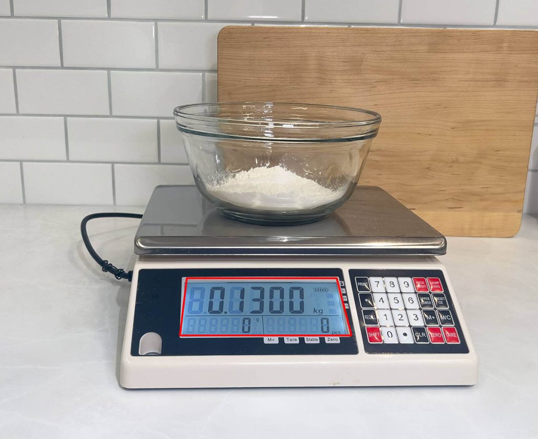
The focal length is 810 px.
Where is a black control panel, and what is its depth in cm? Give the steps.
Location: (171, 300)
Edges: (135, 308), (353, 329)
Apparent size = sqrt((353 - 135)^2 + (329 - 308)^2) = 219 px
Physical size: about 19.6 cm
Depth = focal length * physical size / apparent size = 810 * 19.6 / 219 = 72.5 cm
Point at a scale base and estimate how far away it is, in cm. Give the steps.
Location: (287, 364)
Edges: (125, 334), (469, 342)
Apparent size = sqrt((469 - 125)^2 + (342 - 334)^2) = 344 px
Physical size: about 30.4 cm
Depth = focal length * physical size / apparent size = 810 * 30.4 / 344 = 71.6 cm
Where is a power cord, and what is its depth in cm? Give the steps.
Location: (94, 254)
Edges: (99, 213), (118, 280)
Apparent size = sqrt((118 - 99)^2 + (280 - 213)^2) = 70 px
Physical size: about 7.8 cm
Depth = focal length * physical size / apparent size = 810 * 7.8 / 70 = 90.3 cm
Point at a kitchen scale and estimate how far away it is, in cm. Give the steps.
Location: (292, 299)
Edges: (131, 293), (458, 307)
Apparent size = sqrt((458 - 131)^2 + (307 - 293)^2) = 327 px
Physical size: about 30.4 cm
Depth = focal length * physical size / apparent size = 810 * 30.4 / 327 = 75.3 cm
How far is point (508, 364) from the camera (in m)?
0.76
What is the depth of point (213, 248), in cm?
76.5
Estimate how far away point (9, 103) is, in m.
1.18
